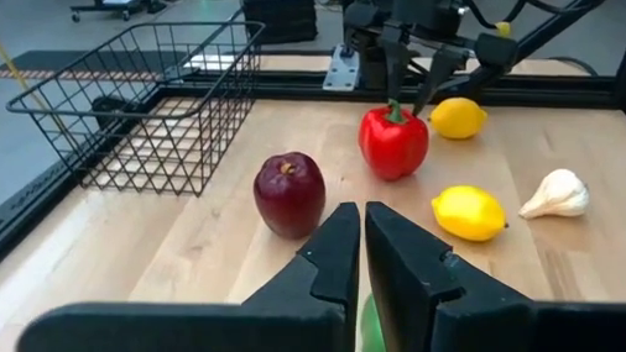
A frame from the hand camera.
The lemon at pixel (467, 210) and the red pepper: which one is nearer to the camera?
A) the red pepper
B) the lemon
B

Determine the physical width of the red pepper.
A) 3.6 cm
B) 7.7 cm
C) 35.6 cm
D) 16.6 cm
B

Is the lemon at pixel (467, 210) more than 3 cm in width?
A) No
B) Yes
B

